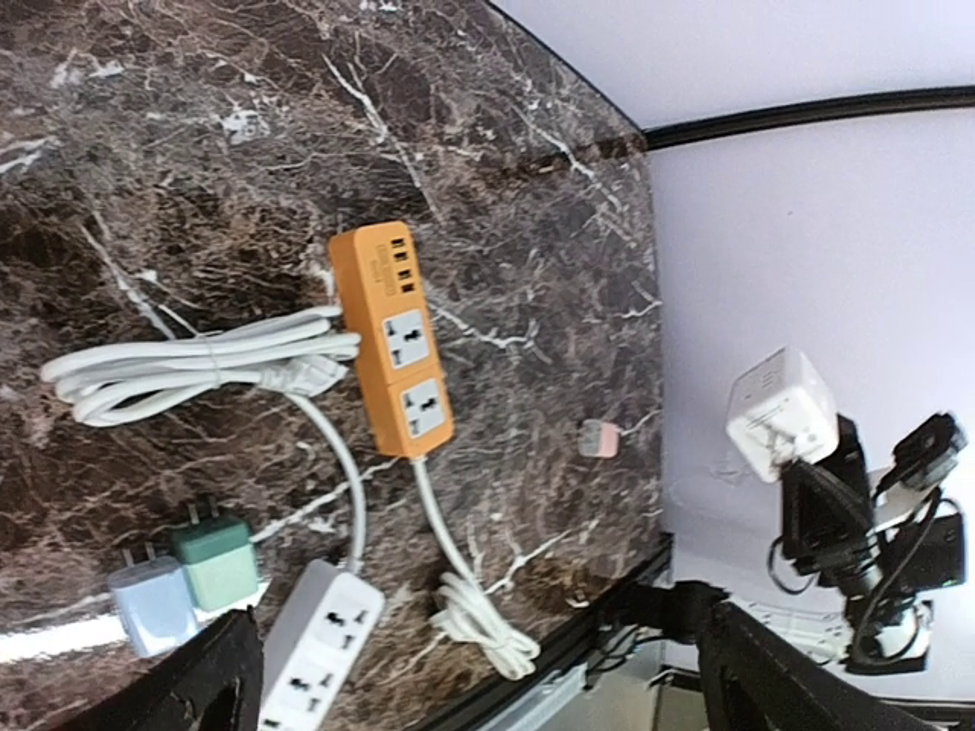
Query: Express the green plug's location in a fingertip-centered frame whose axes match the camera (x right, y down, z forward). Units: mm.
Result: -139, 43, 149
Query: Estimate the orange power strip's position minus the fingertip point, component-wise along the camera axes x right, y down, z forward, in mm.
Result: -67, -124, 233
